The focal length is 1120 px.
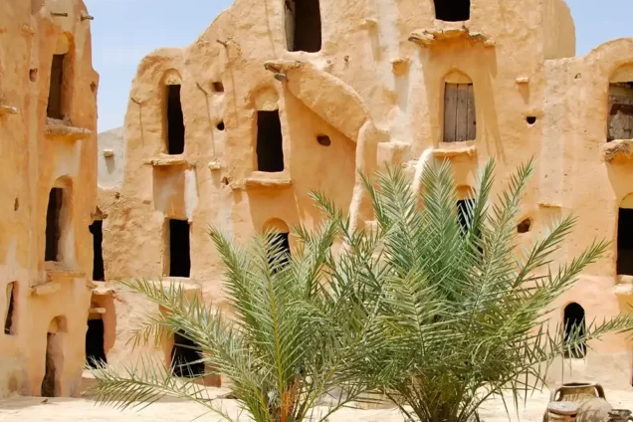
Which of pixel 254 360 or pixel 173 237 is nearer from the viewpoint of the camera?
pixel 254 360

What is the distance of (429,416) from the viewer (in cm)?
1057

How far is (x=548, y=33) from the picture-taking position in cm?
2550

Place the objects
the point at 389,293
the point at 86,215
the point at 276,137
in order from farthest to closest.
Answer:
the point at 276,137
the point at 86,215
the point at 389,293

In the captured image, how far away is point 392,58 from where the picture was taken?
87.0 feet

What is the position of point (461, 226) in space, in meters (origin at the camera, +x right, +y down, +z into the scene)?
(1.47, 0.16, 11.34)

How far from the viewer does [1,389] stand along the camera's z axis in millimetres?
21030

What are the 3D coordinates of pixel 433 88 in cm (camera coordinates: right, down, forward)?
(272, -286, 2610)

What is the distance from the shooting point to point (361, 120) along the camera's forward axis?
26129 mm

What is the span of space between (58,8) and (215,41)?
221 inches

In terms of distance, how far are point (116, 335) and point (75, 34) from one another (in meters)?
7.93

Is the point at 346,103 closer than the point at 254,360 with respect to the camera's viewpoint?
No

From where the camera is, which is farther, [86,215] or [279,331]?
[86,215]

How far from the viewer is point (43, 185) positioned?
23064 mm

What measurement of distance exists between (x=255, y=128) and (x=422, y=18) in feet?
16.0

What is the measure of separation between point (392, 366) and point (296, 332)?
0.95m

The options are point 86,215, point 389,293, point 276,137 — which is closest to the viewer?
point 389,293

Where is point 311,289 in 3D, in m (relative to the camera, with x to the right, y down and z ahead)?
(-0.05, 0.76, 10.88)

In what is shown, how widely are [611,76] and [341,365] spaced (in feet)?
53.5

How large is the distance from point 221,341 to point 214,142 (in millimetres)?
17848

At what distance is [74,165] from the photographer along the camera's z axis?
24.0m

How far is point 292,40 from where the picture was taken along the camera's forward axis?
2854 centimetres

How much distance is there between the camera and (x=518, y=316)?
10.2m
